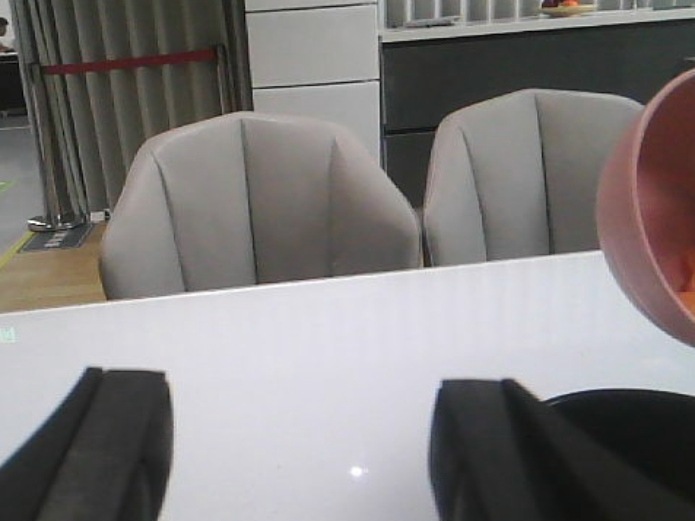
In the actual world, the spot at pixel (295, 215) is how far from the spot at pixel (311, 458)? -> 0.652 meters
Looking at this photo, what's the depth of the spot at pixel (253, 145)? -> 1.168 meters
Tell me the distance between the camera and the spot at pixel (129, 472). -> 0.087 meters
